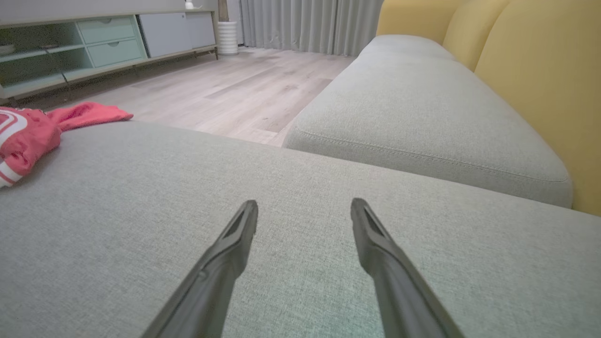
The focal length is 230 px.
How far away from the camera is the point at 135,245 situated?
0.589 feet

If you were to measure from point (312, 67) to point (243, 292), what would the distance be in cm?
275.0

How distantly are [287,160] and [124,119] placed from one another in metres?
0.358

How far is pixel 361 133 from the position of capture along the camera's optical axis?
45.0cm

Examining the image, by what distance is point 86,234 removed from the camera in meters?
0.187

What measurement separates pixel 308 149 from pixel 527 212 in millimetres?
340

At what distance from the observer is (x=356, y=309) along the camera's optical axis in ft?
0.477

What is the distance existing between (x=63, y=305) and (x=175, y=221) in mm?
88

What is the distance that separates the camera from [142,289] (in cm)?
15.2

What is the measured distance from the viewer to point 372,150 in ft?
1.420

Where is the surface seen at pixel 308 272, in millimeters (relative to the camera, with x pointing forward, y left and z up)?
(165, -5, -61)

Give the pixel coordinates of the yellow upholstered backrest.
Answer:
(540, 70)

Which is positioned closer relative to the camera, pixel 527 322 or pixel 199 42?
pixel 527 322

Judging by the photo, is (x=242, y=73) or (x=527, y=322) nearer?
(x=527, y=322)

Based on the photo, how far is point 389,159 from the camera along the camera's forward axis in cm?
42.5

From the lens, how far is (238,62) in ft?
8.719

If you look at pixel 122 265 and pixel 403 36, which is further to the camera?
pixel 403 36

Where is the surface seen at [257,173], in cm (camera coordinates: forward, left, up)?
(26.5, 5.0, 1.6)
